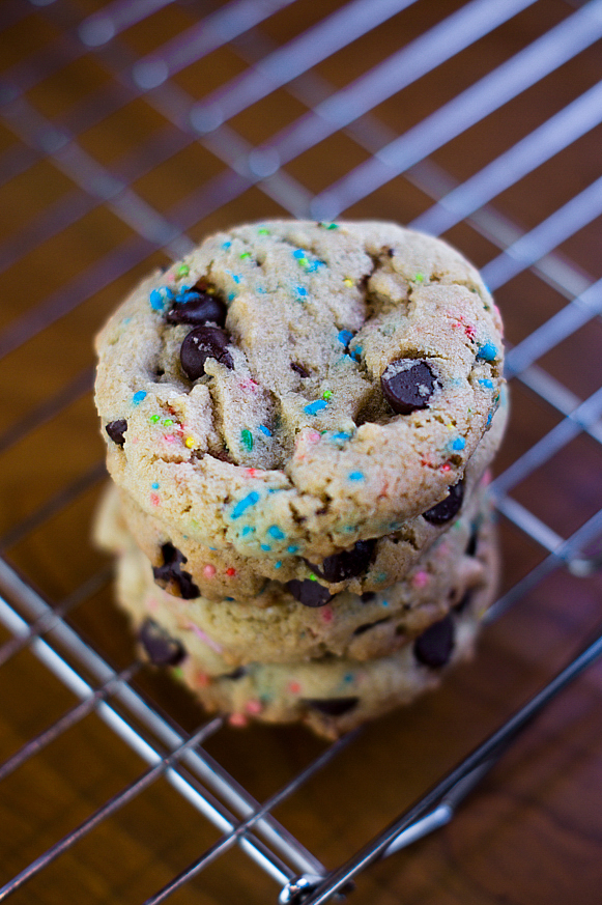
Q: What would a ruler say the chocolate chip located at x=346, y=562 is, lengthwise?
A: ~1.0cm
Q: I'd like to know the width of the top cookie.
A: ~6.7cm
Q: Please report the distance between the lens and the top cookie.
A: ~21.2cm
